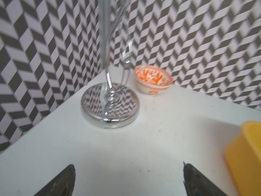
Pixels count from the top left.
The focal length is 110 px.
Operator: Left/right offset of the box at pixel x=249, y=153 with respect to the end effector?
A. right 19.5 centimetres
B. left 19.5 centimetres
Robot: A. right 19.5 centimetres
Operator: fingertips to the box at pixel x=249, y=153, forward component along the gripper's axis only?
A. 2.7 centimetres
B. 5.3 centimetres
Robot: B. 5.3 centimetres
